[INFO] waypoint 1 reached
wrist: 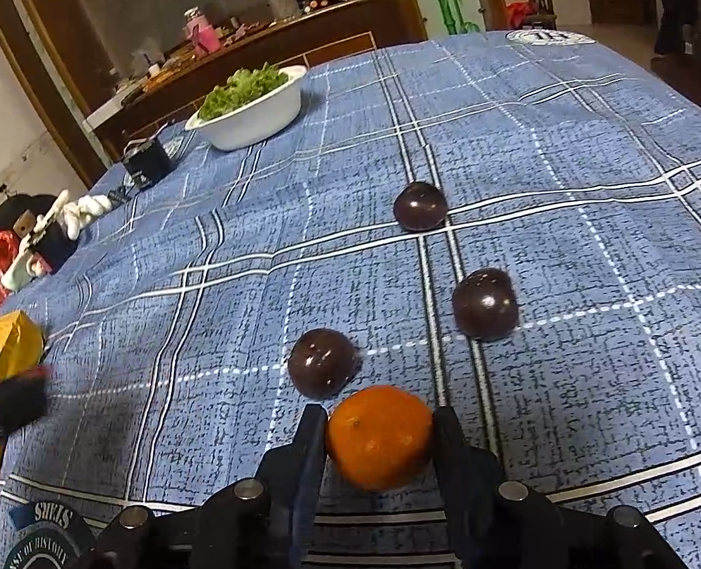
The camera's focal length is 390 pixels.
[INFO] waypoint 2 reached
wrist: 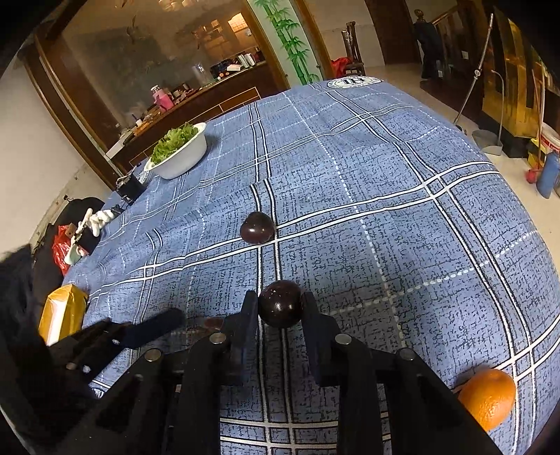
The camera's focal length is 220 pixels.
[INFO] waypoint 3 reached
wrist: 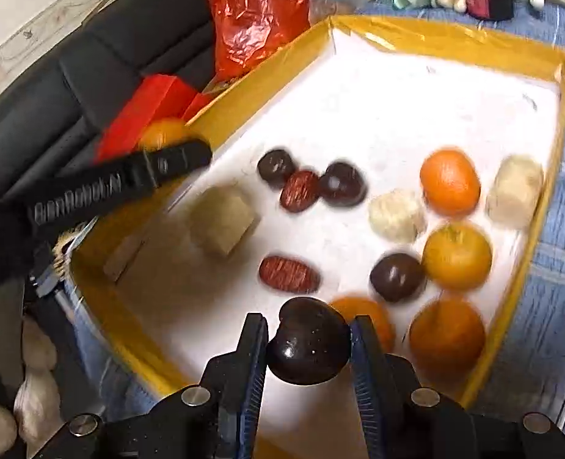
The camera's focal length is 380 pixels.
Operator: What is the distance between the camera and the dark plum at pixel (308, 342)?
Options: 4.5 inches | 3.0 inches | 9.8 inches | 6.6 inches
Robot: 4.5 inches
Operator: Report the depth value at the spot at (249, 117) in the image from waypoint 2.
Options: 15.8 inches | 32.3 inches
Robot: 15.8 inches
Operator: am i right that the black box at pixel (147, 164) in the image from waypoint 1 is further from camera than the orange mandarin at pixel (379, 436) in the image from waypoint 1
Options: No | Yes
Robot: Yes
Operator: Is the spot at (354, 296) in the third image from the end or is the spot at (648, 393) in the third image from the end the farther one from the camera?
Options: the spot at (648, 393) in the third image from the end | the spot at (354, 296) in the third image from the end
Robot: the spot at (354, 296) in the third image from the end
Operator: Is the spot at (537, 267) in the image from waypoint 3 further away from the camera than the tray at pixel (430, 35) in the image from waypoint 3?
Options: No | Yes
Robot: No
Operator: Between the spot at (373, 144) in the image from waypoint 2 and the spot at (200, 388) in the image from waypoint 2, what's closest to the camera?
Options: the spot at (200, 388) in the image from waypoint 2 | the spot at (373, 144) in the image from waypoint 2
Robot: the spot at (200, 388) in the image from waypoint 2
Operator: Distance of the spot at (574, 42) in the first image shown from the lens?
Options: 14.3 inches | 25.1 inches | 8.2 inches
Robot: 14.3 inches
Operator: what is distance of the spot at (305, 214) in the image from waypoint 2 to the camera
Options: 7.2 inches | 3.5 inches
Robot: 7.2 inches
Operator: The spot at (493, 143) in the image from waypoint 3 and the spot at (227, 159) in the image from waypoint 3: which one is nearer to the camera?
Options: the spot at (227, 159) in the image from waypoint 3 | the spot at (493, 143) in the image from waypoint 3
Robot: the spot at (493, 143) in the image from waypoint 3
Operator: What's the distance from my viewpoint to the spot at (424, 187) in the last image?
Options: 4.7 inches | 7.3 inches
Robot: 7.3 inches
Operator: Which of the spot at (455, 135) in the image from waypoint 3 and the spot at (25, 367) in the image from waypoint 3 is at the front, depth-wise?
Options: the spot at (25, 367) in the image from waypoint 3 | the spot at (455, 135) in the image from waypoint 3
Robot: the spot at (25, 367) in the image from waypoint 3
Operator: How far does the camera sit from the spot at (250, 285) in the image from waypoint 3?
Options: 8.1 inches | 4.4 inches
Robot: 8.1 inches
